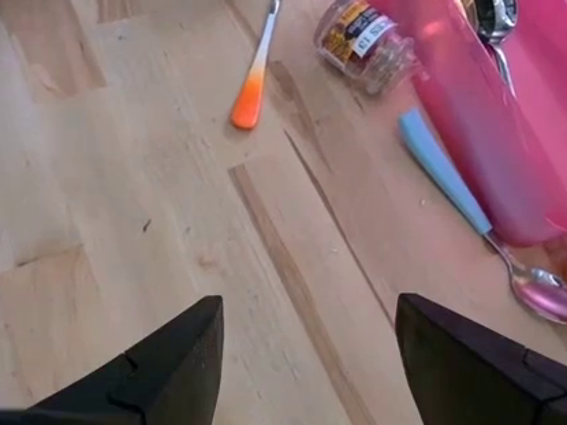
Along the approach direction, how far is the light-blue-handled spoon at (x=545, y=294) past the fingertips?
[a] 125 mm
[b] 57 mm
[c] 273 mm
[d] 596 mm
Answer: [a] 125 mm
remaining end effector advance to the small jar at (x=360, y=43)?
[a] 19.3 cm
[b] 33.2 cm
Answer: [a] 19.3 cm
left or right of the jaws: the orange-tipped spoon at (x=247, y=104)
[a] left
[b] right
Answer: [a] left
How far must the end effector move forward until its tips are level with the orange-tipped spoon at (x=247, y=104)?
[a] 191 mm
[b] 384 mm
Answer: [a] 191 mm
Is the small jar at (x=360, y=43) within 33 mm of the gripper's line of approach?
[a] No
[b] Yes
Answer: [a] No
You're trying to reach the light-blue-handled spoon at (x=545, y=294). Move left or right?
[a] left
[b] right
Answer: [b] right
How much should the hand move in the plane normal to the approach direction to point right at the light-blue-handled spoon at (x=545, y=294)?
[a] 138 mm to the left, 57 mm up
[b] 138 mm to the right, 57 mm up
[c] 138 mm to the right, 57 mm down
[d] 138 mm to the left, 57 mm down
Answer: [c] 138 mm to the right, 57 mm down
